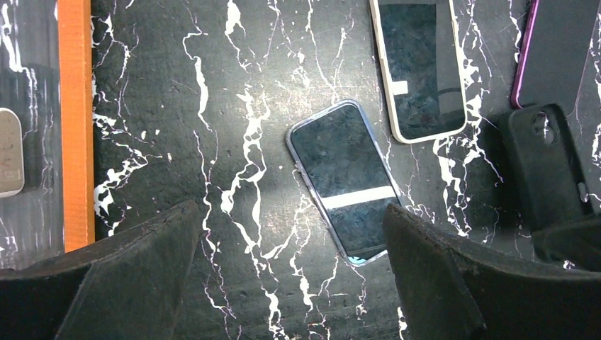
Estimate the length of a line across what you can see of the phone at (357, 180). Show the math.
Actual size: about 7.4 cm
Edges: (316, 201), (385, 166)
Size in pixels = sqrt((385 - 316)^2 + (201 - 166)^2) = 77 px
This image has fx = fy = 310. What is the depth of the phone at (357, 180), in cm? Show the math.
Distance from the camera = focal length * actual size / size in pixels = 310 * 7.4 / 77 = 29.8 cm
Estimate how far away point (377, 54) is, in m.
0.288
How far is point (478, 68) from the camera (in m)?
0.305
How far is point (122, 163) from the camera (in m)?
0.263
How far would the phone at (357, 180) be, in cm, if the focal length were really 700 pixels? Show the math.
Distance from the camera = focal length * actual size / size in pixels = 700 * 7.4 / 77 = 67.3 cm
